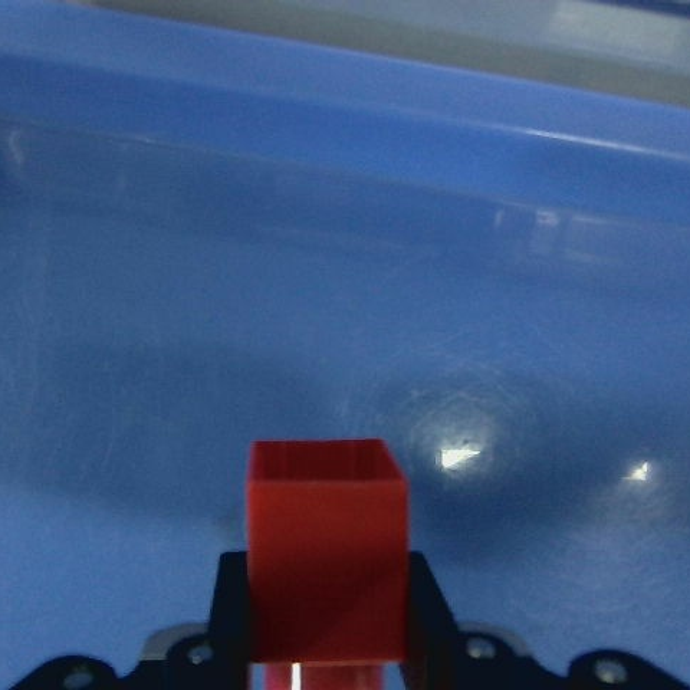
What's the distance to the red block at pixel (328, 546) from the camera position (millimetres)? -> 141 mm
